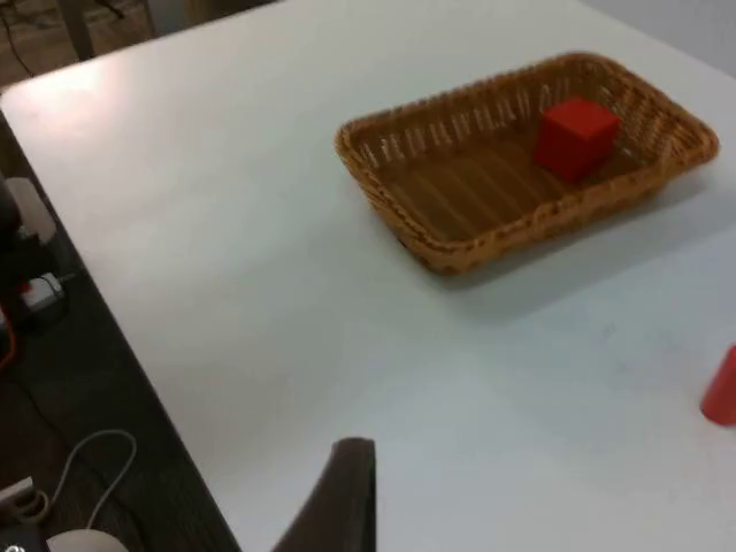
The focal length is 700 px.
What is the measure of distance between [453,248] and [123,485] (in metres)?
0.968

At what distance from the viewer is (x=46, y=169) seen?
69.9 cm

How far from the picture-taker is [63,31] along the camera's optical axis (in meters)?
2.401

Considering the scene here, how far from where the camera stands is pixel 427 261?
57.3 centimetres

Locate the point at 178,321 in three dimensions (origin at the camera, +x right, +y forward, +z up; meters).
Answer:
(-0.149, 0.557, -0.020)

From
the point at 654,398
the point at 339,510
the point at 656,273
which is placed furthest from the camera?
the point at 656,273

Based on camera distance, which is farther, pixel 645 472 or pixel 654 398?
pixel 654 398

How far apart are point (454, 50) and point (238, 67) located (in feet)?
0.841

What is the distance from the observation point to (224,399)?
50.5 centimetres

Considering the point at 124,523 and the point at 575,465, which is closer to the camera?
the point at 575,465

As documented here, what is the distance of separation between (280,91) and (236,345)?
1.200 feet

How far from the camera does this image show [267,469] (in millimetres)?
465

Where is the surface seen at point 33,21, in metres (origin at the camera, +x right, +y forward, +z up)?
(-1.156, 2.456, 0.957)

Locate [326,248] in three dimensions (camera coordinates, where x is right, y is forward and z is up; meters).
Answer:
(-0.035, 0.610, 0.041)

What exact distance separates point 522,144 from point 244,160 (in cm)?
27.4

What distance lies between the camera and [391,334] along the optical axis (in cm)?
54.1

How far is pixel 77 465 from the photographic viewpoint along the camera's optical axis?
50.93 inches

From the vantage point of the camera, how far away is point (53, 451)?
131.4 cm

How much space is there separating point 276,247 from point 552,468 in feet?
0.971

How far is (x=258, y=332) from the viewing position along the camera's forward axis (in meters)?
0.546

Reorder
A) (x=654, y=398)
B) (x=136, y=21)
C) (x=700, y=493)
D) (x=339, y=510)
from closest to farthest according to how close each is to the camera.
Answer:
(x=339, y=510), (x=700, y=493), (x=654, y=398), (x=136, y=21)

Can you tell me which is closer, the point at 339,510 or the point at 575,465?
the point at 339,510

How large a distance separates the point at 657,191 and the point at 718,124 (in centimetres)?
16.0
